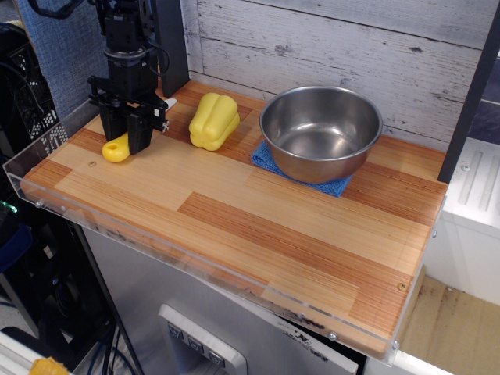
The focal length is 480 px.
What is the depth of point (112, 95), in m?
0.51
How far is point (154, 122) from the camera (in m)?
0.49
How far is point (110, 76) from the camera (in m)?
0.48
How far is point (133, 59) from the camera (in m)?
0.46
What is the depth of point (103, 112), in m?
0.51
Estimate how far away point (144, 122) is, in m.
0.49
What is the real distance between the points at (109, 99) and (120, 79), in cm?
3.9
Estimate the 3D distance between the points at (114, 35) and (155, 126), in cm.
9.6
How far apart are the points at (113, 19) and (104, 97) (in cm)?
9.4
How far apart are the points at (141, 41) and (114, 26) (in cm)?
2.9
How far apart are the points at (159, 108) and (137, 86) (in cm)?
3.6
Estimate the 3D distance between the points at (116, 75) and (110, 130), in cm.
7.0
